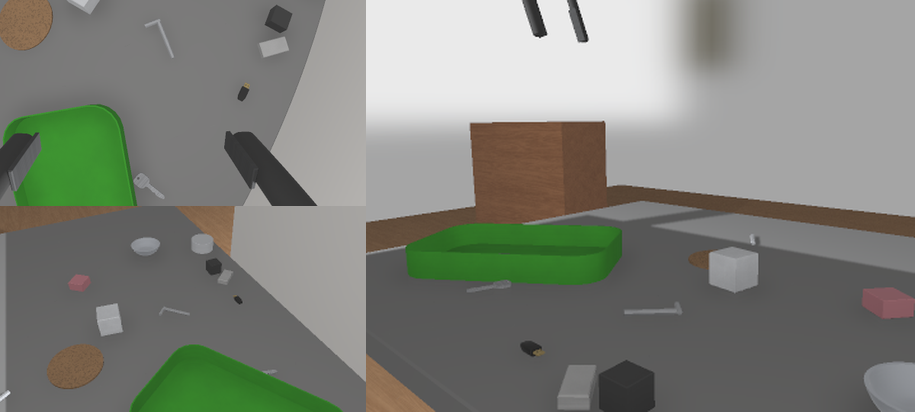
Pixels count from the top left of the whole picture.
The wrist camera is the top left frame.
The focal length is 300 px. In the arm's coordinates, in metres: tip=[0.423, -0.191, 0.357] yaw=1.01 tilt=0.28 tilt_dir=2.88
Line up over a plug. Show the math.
Plug: pixel (243, 91)
Going straight down, the gripper lands at: (150, 109)
Offset right in the image: about 0.135 m
Offset up in the image: about 0.026 m
Image right, in the arm's axes = (cos(yaw), sin(yaw)) = (cos(1.01), sin(1.01)) = (0.532, 0.847)
Image up, in the arm's axes = (-sin(yaw), cos(yaw)) = (-0.847, 0.532)
Move = offset right * image right + offset up * image up = 0.135 * (0.532, 0.847) + 0.026 * (-0.847, 0.532) = (0.050, 0.128) m
Target = tip + move = (0.423, -0.191) + (0.050, 0.128) = (0.473, -0.063) m
Length of the move = sqrt(0.050^2 + 0.128^2) = 0.137 m
Lined up already (within 0.02 m)? 0.137 >= 0.02, so no
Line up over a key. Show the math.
Key: pixel (145, 183)
Going straight down, the gripper lands at: (150, 109)
Offset right in the image: about -0.008 m
Offset up in the image: about -0.108 m
Image right, in the arm's axes = (cos(yaw), sin(yaw)) = (cos(1.01), sin(1.01)) = (0.532, 0.847)
Image up, in the arm's axes = (-sin(yaw), cos(yaw)) = (-0.847, 0.532)
Move = offset right * image right + offset up * image up = -0.008 * (0.532, 0.847) + (-0.108) * (-0.847, 0.532) = (0.087, -0.064) m
Target = tip + move = (0.423, -0.191) + (0.087, -0.064) = (0.510, -0.255) m
Length of the move = sqrt(0.087^2 + (-0.064)^2) = 0.108 m
Lined up already (within 0.02 m)? 0.108 >= 0.02, so no
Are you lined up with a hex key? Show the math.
Hex key: pixel (163, 35)
Going straight down, the gripper lands at: (150, 109)
Offset right in the image: about 0.020 m
Offset up in the image: about 0.107 m
Image right, in the arm's axes = (cos(yaw), sin(yaw)) = (cos(1.01), sin(1.01)) = (0.532, 0.847)
Image up, in the arm's axes = (-sin(yaw), cos(yaw)) = (-0.847, 0.532)
Move = offset right * image right + offset up * image up = 0.020 * (0.532, 0.847) + 0.107 * (-0.847, 0.532) = (-0.080, 0.074) m
Target = tip + move = (0.423, -0.191) + (-0.080, 0.074) = (0.343, -0.117) m
Length of the move = sqrt((-0.080)^2 + 0.074^2) = 0.109 m
Lined up (within 0.02 m)? 0.109 >= 0.02, so no
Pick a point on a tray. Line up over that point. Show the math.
Tray: pixel (84, 191)
Going straight down, the gripper lands at: (150, 109)
Offset right in the image: about -0.101 m
Offset up in the image: about -0.125 m
Image right, in the arm's axes = (cos(yaw), sin(yaw)) = (cos(1.01), sin(1.01)) = (0.532, 0.847)
Image up, in the arm's axes = (-sin(yaw), cos(yaw)) = (-0.847, 0.532)
Move = offset right * image right + offset up * image up = -0.101 * (0.532, 0.847) + (-0.125) * (-0.847, 0.532) = (0.052, -0.152) m
Target = tip + move = (0.423, -0.191) + (0.052, -0.152) = (0.475, -0.343) m
Length of the move = sqrt(0.052^2 + (-0.152)^2) = 0.161 m
Lined up already (within 0.02 m)? 0.161 >= 0.02, so no
